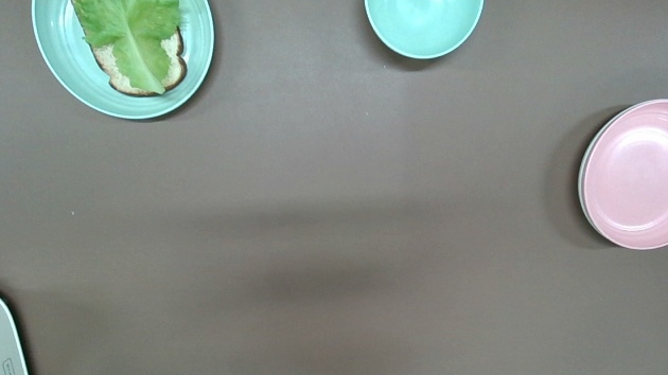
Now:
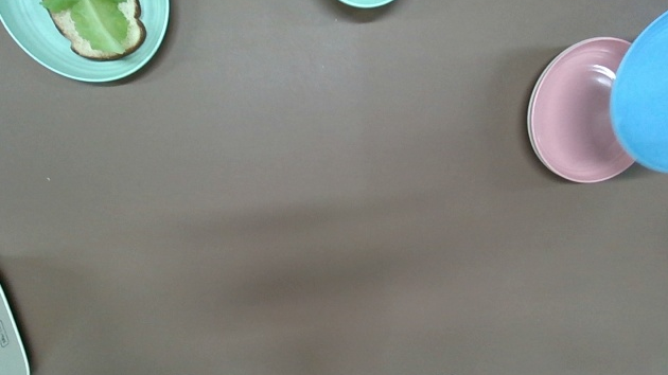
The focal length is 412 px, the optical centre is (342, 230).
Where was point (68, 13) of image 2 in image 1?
[110, 48]
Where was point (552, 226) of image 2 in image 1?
[596, 290]
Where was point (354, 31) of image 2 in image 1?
[403, 79]
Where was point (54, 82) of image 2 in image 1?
[88, 115]
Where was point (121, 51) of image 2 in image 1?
[160, 90]
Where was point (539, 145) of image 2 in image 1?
[588, 203]
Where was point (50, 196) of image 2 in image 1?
[73, 230]
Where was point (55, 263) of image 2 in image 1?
[72, 299]
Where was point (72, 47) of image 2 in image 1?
[110, 82]
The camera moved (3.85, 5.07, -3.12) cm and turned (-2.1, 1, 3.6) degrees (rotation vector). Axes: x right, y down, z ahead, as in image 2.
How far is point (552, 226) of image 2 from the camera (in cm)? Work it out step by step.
In image 1: (596, 290)
Lens distortion: small
Without the rotation = (596, 290) rotated by (2.1, -1, -3.6) degrees = (588, 259)
Parallax in x = 588 − 552 = 36 px
Pixels from centre = 588 − 342 = 246 px
Depth = (focal length × move right − pixels from centre × move ahead) / parallax = (412 × 3.85 − 246 × (-3.12)) / 36 = (1586.2 − (-767.52)) / 36 = 2353.72 / 36 = 65.4 cm
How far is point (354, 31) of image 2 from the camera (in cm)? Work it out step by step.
In image 1: (403, 79)
Lens distortion: small
Without the rotation = (403, 79) rotated by (2.1, -1, -3.6) degrees = (386, 59)
Parallax in x = 386 − 354 = 32 px
Pixels from centre = 386 − 342 = 44 px
Depth = (focal length × move right − pixels from centre × move ahead) / parallax = (412 × 3.85 − 44 × (-3.12)) / 32 = (1586.2 − (-137.28)) / 32 = 1723.48 / 32 = 53.9 cm
